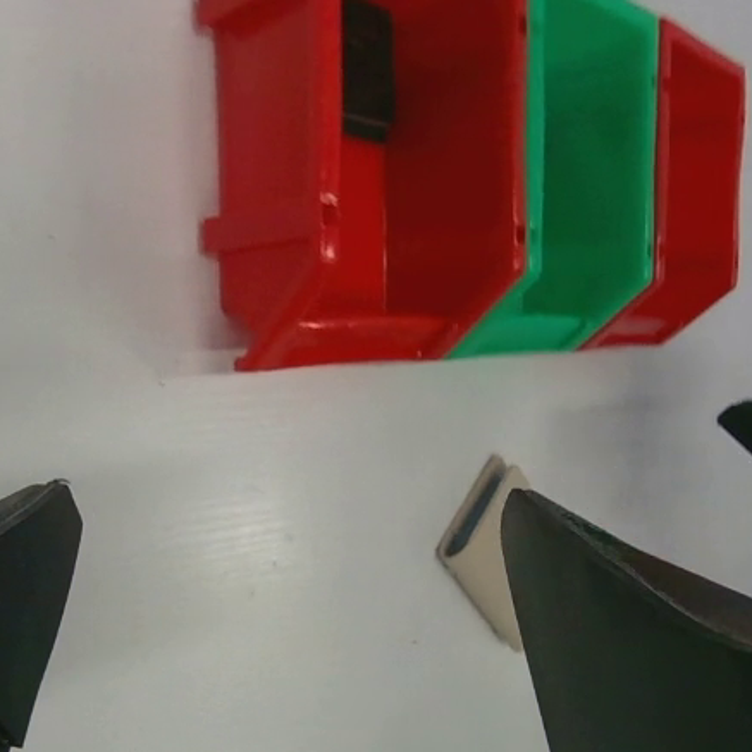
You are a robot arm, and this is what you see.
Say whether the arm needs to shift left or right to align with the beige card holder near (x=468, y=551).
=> right
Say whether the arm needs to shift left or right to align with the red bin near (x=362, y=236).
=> right
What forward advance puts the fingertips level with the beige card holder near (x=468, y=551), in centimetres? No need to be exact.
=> 14 cm
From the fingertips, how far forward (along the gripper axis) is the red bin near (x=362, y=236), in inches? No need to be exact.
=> 9 in
